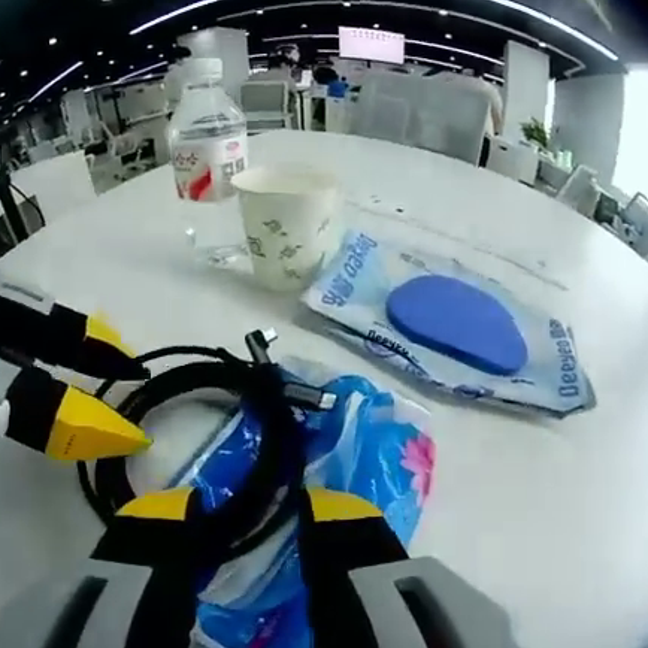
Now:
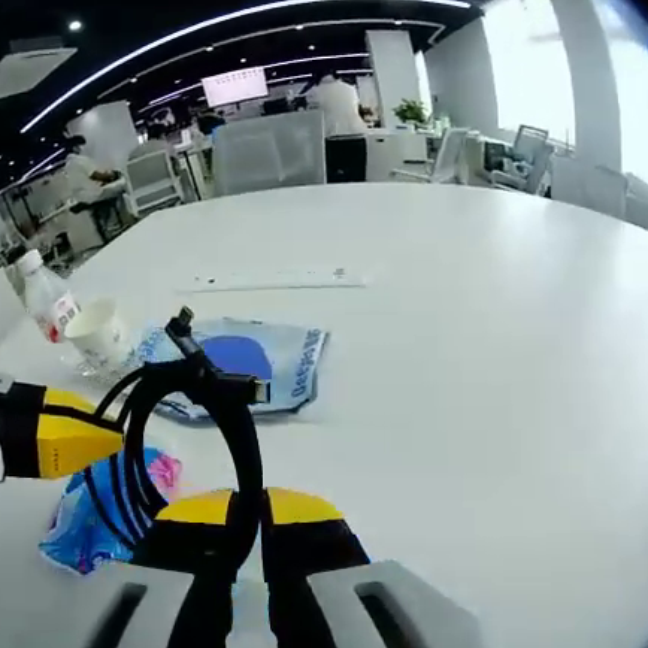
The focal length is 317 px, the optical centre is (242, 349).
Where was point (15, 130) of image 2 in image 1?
[125, 30]
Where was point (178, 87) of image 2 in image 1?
[302, 32]
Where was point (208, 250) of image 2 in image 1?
[375, 178]
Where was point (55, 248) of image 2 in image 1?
[140, 150]
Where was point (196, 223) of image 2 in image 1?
[345, 149]
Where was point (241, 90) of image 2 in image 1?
[375, 50]
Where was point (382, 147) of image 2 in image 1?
[504, 155]
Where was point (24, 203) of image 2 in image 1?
[114, 105]
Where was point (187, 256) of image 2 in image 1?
[349, 175]
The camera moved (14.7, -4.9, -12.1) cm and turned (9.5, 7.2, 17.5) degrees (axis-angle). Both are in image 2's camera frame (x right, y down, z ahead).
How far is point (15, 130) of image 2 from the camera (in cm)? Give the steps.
Same point in image 1: (125, 30)
Lens distortion: too large to triangulate
Depth: about 320.8 cm
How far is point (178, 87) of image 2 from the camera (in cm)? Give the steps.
Same point in image 1: (302, 32)
Lens distortion: too large to triangulate
Depth: about 392.3 cm
